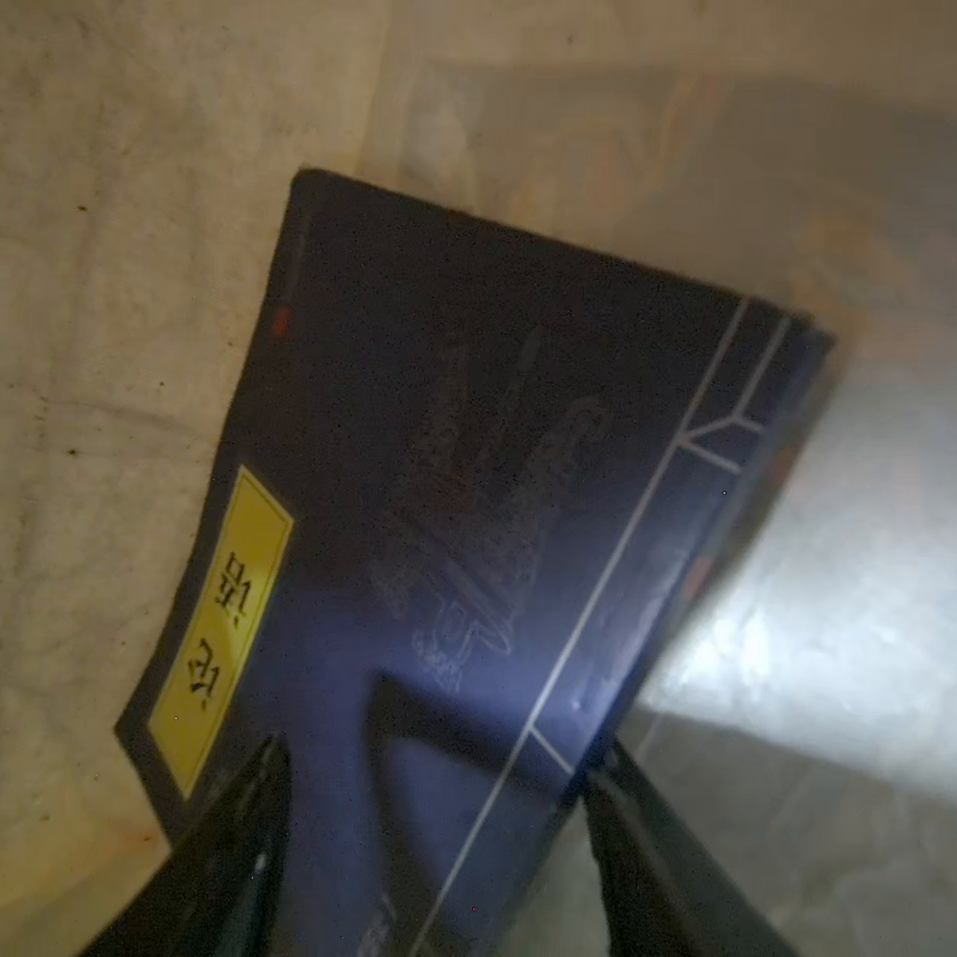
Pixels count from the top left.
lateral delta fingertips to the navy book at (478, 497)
Right: 0.6 cm.
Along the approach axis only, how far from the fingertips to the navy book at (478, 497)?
3.0 cm.
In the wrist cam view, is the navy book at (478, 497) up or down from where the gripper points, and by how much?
Up: 3.6 cm.
